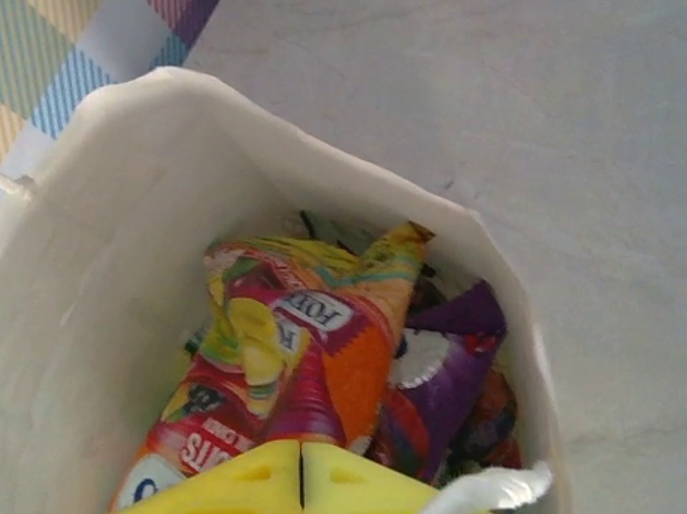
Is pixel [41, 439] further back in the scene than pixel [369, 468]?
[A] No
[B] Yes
[B] Yes
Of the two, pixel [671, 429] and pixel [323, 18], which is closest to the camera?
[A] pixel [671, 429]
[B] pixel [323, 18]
[A] pixel [671, 429]
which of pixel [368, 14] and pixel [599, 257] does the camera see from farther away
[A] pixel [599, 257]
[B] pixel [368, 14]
[B] pixel [368, 14]
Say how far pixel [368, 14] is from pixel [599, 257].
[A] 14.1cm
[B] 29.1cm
[B] 29.1cm
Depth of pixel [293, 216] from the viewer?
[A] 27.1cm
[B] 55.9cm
[A] 27.1cm
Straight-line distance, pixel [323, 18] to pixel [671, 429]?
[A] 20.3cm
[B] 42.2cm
[B] 42.2cm
